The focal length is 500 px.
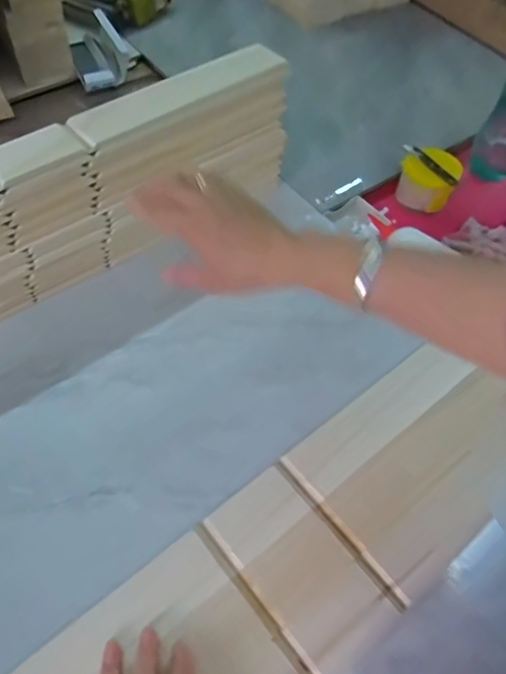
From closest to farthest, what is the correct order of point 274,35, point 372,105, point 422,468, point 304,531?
point 304,531
point 422,468
point 372,105
point 274,35

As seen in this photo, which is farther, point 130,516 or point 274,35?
point 274,35

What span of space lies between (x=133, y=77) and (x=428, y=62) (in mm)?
555

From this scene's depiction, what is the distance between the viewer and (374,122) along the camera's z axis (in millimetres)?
847

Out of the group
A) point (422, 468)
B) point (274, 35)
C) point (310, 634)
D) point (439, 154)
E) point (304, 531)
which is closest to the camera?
point (310, 634)

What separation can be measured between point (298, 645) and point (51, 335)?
15.99 inches

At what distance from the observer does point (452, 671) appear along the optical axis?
1.374 ft

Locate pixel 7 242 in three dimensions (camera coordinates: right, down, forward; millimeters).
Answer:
(-261, -100, 516)

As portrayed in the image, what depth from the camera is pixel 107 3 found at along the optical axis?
96.8 cm

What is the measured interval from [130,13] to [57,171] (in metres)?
0.620

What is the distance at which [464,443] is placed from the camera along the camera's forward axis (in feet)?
1.688

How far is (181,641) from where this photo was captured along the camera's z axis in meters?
0.402

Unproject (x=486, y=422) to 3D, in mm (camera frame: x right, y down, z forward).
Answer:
(229, 85, 504)

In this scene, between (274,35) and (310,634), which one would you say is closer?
(310,634)

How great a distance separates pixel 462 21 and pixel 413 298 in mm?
965

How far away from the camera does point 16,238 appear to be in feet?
1.705

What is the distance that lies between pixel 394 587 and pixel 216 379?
0.875 feet

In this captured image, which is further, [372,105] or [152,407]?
[372,105]

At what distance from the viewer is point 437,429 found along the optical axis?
0.522 metres

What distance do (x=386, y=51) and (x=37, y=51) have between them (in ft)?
2.092

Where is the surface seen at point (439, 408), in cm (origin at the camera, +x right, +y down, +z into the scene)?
(18.8, 7.4, 51.7)

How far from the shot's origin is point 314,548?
1.513 feet

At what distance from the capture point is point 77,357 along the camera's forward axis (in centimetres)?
55.4
